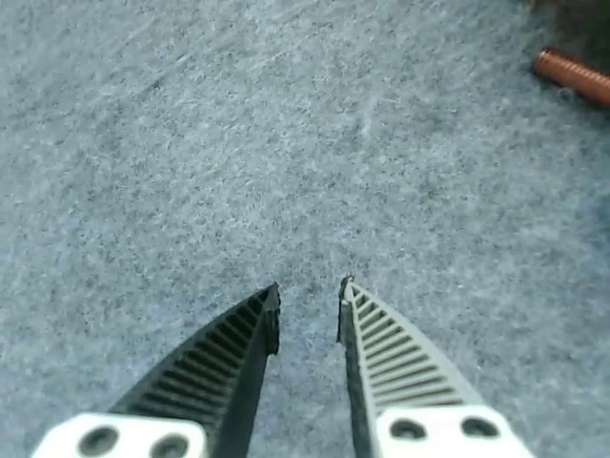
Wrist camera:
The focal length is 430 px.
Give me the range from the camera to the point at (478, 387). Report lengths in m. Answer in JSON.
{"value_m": 0.131}
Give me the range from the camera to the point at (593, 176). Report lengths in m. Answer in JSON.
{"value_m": 0.132}
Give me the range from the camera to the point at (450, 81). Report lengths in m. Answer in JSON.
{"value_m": 0.147}
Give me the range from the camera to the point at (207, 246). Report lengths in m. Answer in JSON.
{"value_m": 0.161}
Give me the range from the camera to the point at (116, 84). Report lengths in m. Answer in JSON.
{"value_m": 0.182}
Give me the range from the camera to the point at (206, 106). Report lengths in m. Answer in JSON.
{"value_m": 0.170}
